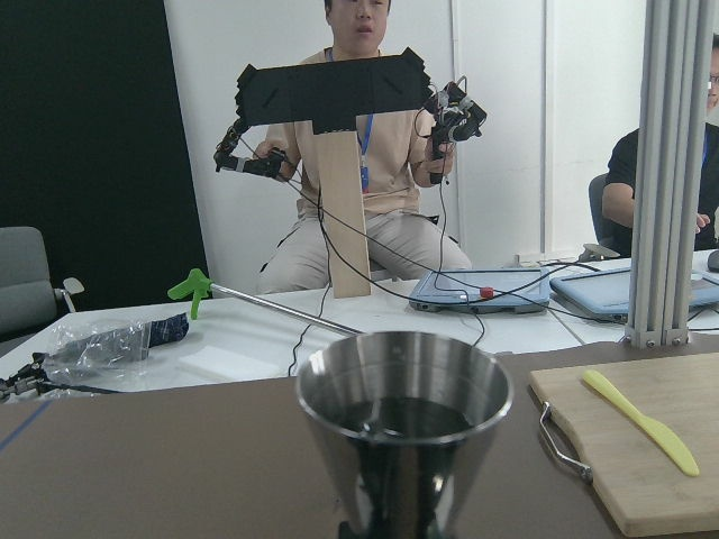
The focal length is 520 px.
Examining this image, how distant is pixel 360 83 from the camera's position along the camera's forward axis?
3.795 feet

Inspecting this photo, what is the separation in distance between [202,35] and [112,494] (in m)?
2.22

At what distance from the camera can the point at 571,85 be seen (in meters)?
2.44

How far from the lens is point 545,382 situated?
0.57 m

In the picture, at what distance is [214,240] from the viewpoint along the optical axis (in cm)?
253.2

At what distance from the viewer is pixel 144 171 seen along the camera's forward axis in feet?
7.77

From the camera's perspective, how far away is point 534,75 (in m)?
2.42

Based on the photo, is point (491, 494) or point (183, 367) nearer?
point (491, 494)

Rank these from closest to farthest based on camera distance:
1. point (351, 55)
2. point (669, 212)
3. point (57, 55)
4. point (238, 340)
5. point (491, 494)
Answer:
point (491, 494)
point (669, 212)
point (238, 340)
point (351, 55)
point (57, 55)

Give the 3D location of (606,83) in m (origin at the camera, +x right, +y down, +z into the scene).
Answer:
(1.152, -0.885, 2.442)

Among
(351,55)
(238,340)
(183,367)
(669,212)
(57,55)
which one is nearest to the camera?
(669,212)

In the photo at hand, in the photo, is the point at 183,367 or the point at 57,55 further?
the point at 57,55

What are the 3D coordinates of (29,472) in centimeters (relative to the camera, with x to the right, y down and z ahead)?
(-34.3, 20.7, 53.9)

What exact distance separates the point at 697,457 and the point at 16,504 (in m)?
0.61

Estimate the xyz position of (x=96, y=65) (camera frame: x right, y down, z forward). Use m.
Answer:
(-1.138, -0.892, 2.245)

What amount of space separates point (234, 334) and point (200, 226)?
58.65 inches

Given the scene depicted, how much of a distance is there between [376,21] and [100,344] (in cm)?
117.9

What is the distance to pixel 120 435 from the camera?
1.940 ft

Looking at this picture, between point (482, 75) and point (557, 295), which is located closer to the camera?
point (557, 295)

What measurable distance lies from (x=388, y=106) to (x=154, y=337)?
71.5cm

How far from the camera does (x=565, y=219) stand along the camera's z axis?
103.04 inches

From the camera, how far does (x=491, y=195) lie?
2575 mm

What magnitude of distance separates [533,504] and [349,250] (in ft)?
2.89
